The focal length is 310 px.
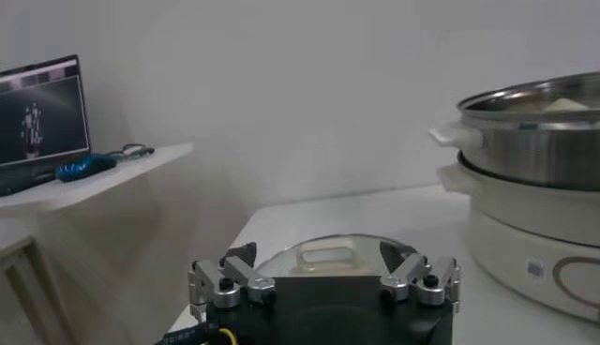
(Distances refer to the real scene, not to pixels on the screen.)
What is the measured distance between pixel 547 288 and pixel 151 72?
86.8 centimetres

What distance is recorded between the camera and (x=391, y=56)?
2.205 feet

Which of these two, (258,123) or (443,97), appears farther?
(258,123)

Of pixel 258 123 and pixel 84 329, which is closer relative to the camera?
pixel 258 123

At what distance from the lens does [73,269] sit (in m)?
1.003

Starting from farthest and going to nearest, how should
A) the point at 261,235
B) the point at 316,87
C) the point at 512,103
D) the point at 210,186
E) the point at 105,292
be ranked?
the point at 105,292, the point at 210,186, the point at 316,87, the point at 261,235, the point at 512,103

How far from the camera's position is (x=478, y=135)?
0.347 meters

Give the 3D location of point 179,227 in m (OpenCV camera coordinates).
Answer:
(-0.358, 0.150, 0.890)

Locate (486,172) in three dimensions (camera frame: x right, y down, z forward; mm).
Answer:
(211, -3, 352)

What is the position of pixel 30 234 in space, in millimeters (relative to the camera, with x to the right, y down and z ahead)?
(-887, 193, 992)

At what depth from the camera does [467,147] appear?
361 mm

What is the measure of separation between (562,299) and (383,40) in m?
0.556

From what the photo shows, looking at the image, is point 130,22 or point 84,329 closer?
point 130,22

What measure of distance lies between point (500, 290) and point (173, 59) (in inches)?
31.39

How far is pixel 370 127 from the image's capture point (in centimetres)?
72.4

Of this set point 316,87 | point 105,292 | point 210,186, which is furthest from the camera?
point 105,292

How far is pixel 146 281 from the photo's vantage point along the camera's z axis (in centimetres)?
96.9

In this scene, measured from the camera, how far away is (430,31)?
0.646m

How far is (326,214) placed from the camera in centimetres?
69.4

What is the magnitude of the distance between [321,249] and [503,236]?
0.225 metres

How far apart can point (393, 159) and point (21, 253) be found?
1.177 m

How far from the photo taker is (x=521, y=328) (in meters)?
0.319

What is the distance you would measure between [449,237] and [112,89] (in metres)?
0.861
